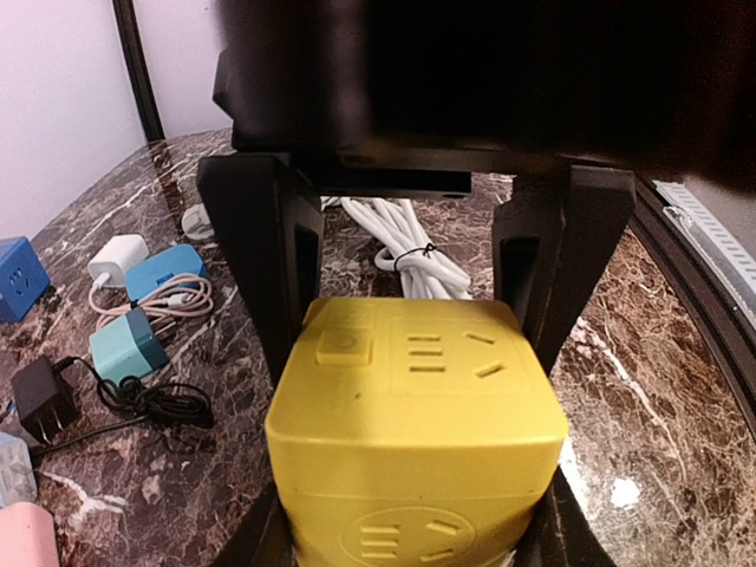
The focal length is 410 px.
(1) When the yellow cube adapter is pulled away from the white charger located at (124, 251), which side of the yellow cube adapter goes last, left or right? Answer in JSON.
Solution: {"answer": "left"}
(2) Which direction, right or left, must x grow across the image so that the yellow cube adapter gets a larger x than the white charger? Answer in JSON.
Solution: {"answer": "right"}
(3) Would the blue cube socket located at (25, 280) be on the right or left hand side of a person facing the camera head-on? Answer in JSON.
Solution: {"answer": "right"}
(4) If you covered the half of the photo that does show the blue cube socket, which half would stay visible, right or left? Answer in JSON.
Solution: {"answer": "right"}
(5) If something moved straight from the lens to each object at the same pace, which trip, to the yellow cube adapter or the blue cube socket, would be slower? Answer in JSON.
Solution: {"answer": "the blue cube socket"}
